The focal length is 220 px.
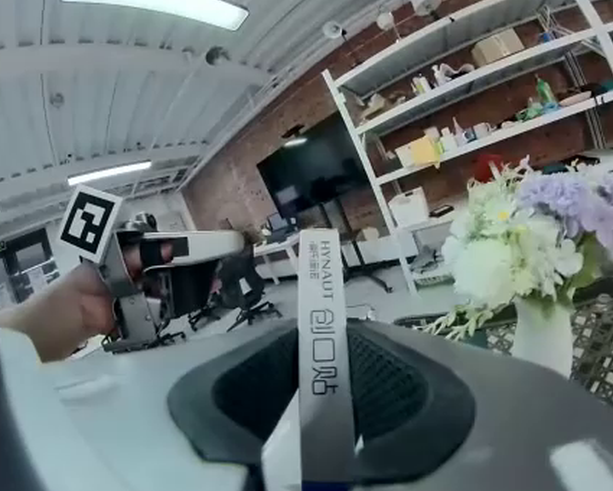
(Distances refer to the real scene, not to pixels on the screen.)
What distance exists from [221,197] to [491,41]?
413.6 cm

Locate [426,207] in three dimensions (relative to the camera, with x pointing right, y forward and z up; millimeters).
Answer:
(857, 1404, 258)

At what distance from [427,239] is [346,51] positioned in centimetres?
214.3

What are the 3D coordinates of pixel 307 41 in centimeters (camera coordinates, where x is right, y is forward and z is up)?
(-3.0, 190.4, 238.6)

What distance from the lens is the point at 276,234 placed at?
2.730 m

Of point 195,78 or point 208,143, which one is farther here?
point 208,143

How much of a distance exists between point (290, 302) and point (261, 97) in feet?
8.755

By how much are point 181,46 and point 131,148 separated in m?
1.916

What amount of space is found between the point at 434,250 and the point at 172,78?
10.303 ft

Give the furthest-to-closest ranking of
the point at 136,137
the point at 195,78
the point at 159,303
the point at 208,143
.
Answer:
the point at 208,143, the point at 136,137, the point at 195,78, the point at 159,303

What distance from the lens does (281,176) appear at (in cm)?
222.1

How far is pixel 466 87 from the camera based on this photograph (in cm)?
106.7

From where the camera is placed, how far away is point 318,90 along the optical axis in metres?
2.060

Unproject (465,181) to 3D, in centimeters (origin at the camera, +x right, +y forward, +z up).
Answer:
(144.6, 162.7, 55.0)

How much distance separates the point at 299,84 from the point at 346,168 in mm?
1340

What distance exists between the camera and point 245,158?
3.097 meters

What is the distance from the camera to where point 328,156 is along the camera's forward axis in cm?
184.7

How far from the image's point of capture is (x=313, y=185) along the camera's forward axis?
6.788 feet

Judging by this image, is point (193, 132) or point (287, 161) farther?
point (193, 132)

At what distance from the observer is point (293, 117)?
7.784ft

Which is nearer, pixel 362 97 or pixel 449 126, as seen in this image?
pixel 449 126

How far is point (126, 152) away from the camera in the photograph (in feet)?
8.447

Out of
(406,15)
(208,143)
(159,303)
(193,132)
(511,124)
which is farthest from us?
(208,143)
